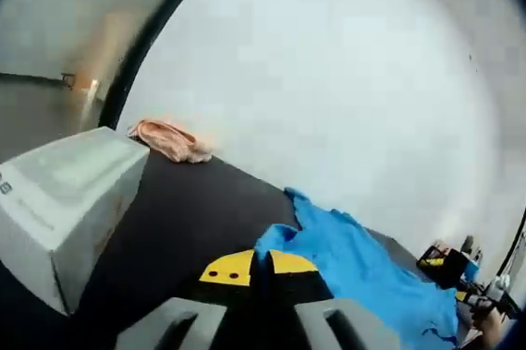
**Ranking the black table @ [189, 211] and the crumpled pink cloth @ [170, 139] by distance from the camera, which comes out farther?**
The crumpled pink cloth.

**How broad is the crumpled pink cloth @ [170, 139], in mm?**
65 millimeters.

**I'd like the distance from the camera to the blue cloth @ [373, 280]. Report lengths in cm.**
25.9 centimeters.

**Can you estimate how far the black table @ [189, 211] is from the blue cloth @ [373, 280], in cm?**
33.4 centimeters.

